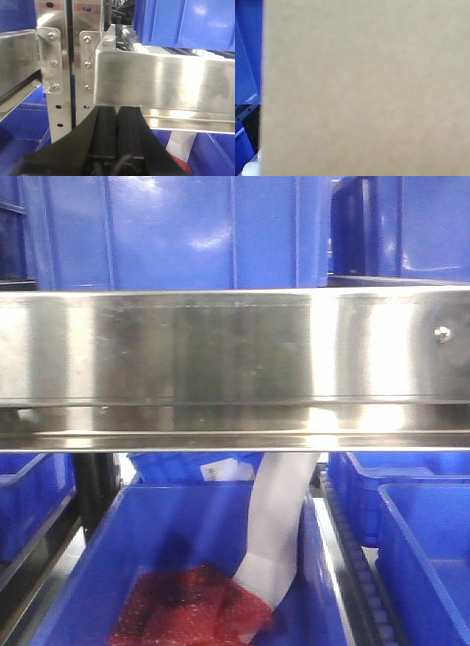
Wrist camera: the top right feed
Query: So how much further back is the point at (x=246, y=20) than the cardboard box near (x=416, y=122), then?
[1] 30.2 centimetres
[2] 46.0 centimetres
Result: 2
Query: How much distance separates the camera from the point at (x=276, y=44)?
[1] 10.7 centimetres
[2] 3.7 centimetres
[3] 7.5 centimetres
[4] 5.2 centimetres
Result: 3
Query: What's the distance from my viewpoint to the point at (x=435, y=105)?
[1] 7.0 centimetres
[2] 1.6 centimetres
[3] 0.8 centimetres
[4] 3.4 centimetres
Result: 1
